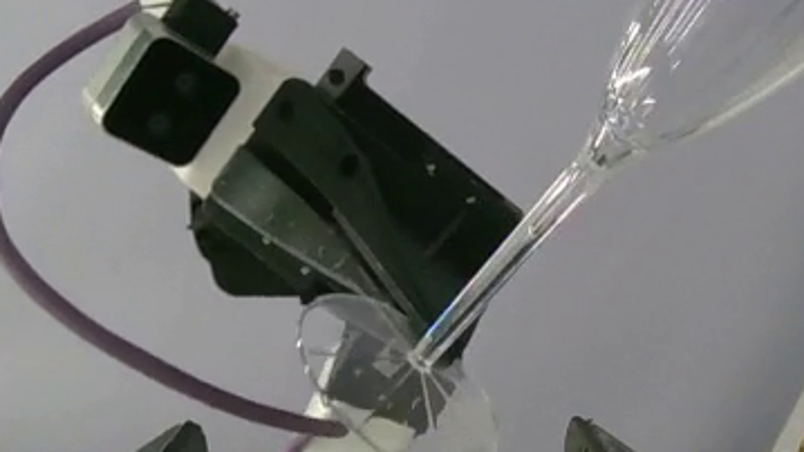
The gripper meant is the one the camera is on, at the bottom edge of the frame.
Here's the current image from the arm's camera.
I need to line up with the stem. How far sideways in mm? No need to be exact. Don't use digits.
twelve millimetres right
how far ahead along the gripper direction is the stem
I need it in mm. No need to be exact. Don't use digits.
sixty-nine millimetres
